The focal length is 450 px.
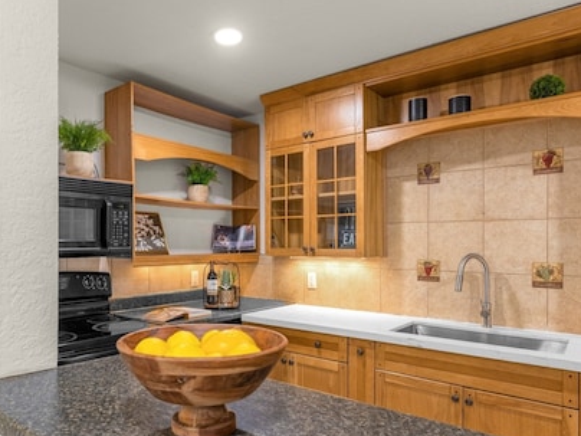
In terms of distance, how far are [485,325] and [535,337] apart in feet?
0.82

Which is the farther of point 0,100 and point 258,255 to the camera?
point 258,255

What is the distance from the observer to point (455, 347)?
2.26 metres

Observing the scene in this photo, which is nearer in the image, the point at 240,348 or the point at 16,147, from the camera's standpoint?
the point at 240,348

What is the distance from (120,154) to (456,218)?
214cm

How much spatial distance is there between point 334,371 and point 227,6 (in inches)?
79.0

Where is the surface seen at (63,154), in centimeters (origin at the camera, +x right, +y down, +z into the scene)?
(-132, -37, 253)

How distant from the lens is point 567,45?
2.48 metres

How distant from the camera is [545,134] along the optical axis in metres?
2.67

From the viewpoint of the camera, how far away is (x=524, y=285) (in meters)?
2.66

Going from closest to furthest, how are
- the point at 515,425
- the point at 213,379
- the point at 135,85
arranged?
the point at 213,379, the point at 515,425, the point at 135,85

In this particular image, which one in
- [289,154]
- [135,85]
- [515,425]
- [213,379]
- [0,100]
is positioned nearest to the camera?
[213,379]

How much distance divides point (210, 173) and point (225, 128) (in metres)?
0.61

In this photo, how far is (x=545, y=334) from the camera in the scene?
255 centimetres

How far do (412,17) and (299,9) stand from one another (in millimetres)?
574

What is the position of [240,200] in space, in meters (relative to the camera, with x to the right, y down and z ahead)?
(-0.43, -0.14, 3.83)

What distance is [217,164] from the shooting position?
354cm

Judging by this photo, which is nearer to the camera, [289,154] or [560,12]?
[560,12]

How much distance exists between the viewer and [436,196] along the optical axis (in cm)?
299

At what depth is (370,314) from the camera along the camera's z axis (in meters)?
3.10

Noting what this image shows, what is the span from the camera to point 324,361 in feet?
8.73

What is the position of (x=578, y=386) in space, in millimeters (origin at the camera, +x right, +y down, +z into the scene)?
(1189, 705, 1991)

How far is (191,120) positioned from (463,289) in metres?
2.26
